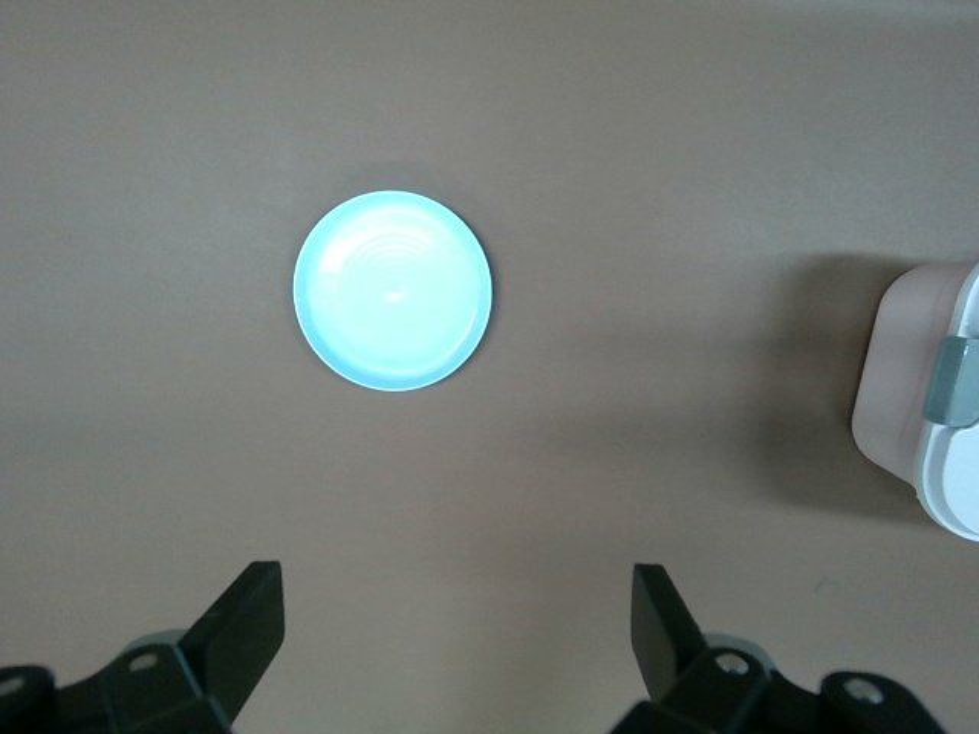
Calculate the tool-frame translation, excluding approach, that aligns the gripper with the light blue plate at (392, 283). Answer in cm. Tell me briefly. Move 8.7cm left and 11.2cm up.
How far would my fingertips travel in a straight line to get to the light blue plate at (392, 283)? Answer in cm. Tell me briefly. I'd put it at 43.5cm.
